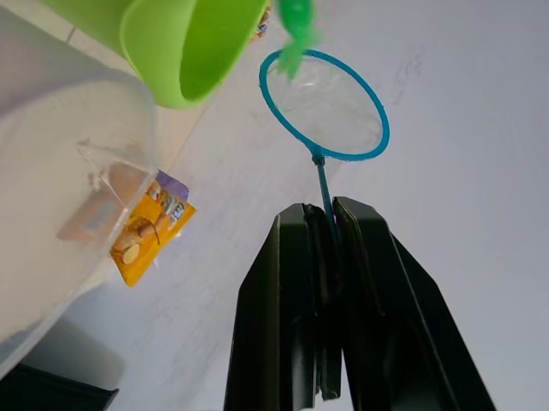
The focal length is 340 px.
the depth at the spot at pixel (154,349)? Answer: 71.5 centimeters
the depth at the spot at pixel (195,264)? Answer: 68.3 centimeters
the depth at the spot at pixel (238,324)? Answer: 6.2 centimeters
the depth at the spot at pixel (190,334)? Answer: 71.6 centimeters
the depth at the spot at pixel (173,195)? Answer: 45.6 centimeters
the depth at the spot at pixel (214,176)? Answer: 65.4 centimeters
